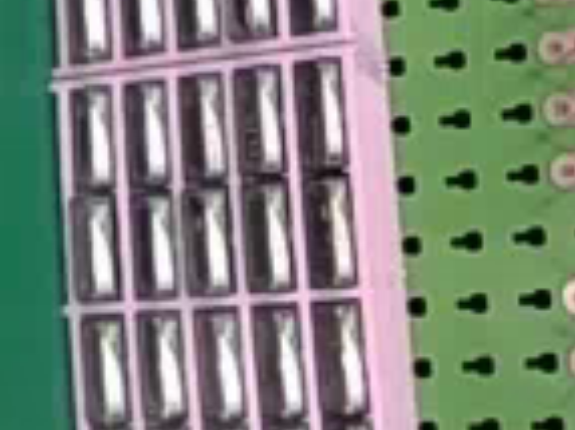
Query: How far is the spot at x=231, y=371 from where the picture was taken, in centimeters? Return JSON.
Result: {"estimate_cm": 59.9}
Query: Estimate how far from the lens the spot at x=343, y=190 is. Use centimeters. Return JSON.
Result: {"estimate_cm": 57.5}
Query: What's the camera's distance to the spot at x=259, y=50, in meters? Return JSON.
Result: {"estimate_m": 0.592}
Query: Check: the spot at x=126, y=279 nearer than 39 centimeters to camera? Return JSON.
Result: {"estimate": false}
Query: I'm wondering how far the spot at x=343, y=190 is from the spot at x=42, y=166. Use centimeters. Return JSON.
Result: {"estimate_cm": 21.5}
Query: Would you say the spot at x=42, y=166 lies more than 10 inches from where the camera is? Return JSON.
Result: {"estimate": true}
